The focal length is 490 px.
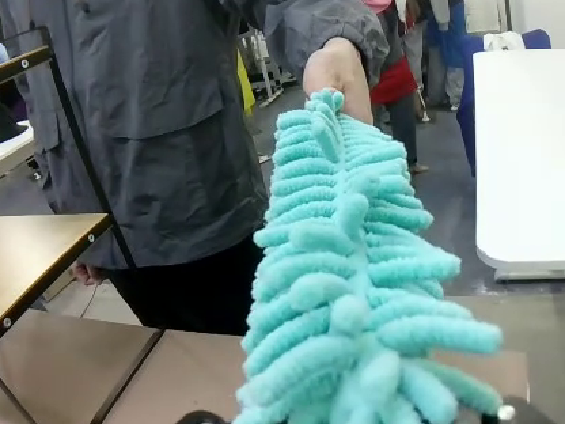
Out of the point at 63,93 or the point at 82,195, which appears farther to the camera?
the point at 82,195

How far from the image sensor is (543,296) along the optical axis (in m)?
1.52

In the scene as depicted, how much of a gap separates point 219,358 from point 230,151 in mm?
344

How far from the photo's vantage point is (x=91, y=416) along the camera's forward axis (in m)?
0.46

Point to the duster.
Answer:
[348, 284]

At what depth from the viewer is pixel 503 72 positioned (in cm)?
120.1

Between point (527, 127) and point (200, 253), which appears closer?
point (200, 253)

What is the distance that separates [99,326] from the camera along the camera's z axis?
0.60 meters

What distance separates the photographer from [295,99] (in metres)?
4.82

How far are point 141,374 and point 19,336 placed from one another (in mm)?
248

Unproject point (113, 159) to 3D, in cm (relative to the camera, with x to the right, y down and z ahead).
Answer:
(-25.0, -7.6, 69.0)

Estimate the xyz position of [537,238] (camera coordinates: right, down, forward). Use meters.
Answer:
(0.311, 0.032, 0.541)

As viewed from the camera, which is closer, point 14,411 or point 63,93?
point 63,93

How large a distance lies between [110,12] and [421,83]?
3.05 m

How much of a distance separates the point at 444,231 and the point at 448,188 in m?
0.41

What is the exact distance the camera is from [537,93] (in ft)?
3.32

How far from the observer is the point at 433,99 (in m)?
3.41

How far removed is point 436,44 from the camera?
121.92 inches
